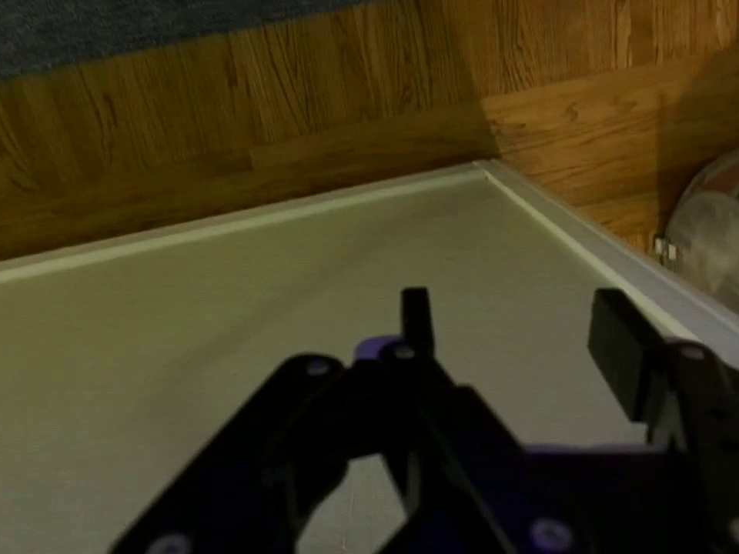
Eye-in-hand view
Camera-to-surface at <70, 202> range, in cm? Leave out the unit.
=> 134.0
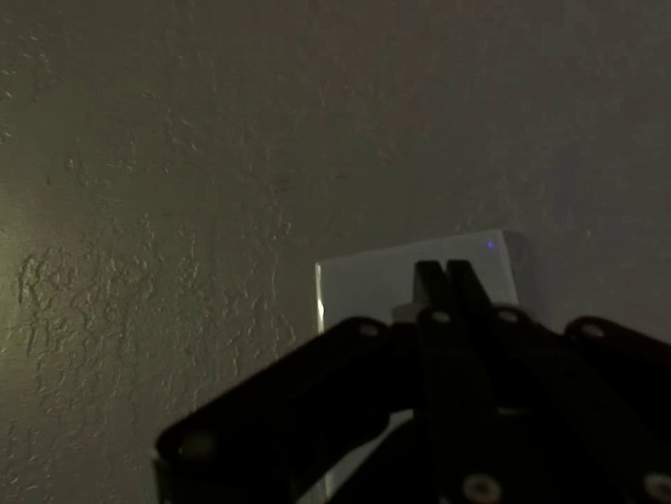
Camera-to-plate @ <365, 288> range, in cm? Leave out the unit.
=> 21.8
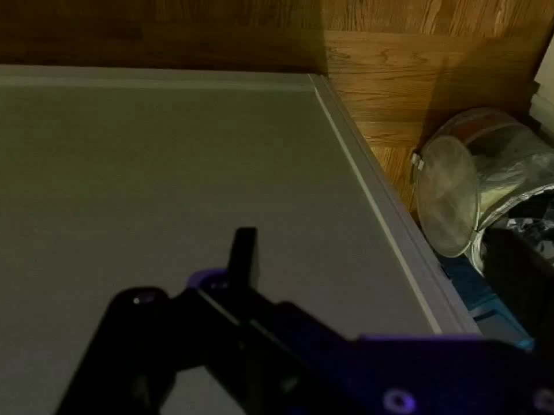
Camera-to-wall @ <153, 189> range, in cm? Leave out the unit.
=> 83.7
